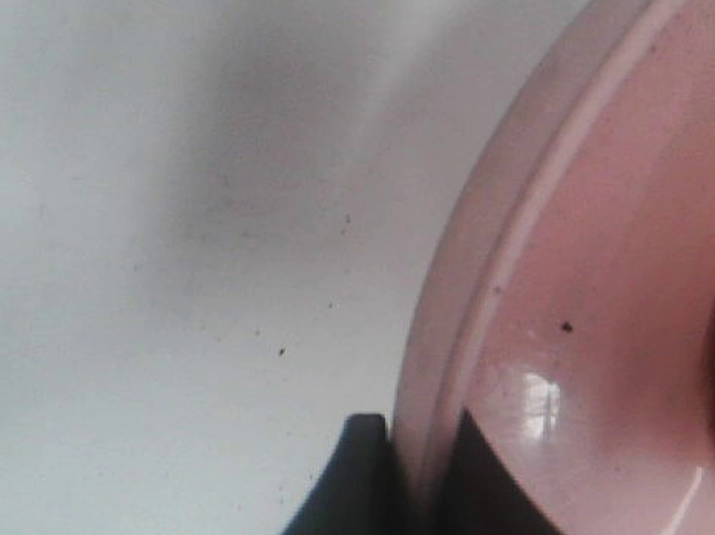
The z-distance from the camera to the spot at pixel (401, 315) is 8.2 inches.
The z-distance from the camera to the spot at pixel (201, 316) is 7.3 inches.
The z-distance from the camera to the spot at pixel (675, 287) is 5.4 inches.
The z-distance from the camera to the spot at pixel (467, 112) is 7.8 inches.
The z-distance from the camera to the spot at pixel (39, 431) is 7.0 inches.
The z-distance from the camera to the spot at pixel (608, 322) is 5.2 inches.
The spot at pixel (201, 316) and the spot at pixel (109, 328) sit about 0.8 inches from each other.
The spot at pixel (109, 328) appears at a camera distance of 6.9 inches.
